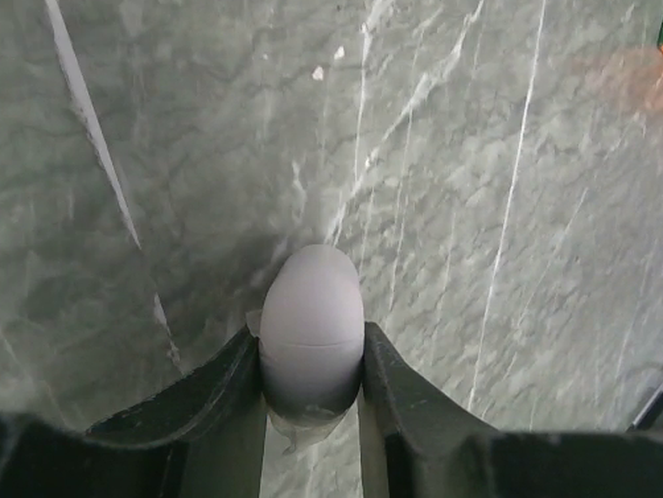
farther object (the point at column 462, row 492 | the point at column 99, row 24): point at column 99, row 24
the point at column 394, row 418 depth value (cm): 8
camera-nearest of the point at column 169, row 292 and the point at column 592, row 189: point at column 169, row 292
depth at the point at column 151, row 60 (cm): 13
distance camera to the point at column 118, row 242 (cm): 13
